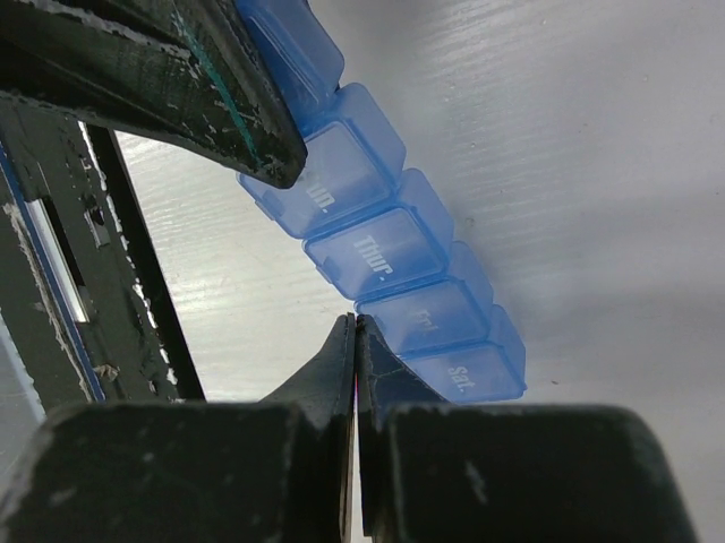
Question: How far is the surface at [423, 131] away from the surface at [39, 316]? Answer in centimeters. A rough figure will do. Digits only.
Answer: 24

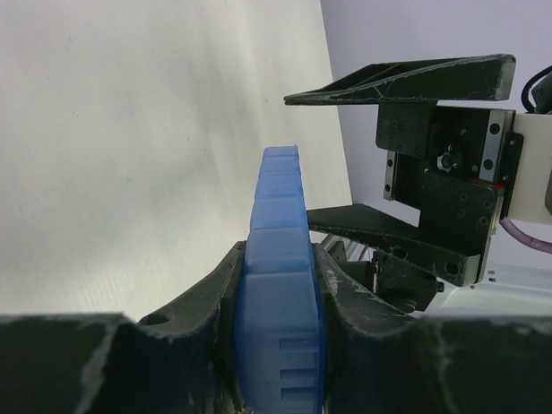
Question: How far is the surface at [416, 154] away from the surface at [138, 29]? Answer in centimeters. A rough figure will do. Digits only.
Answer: 21

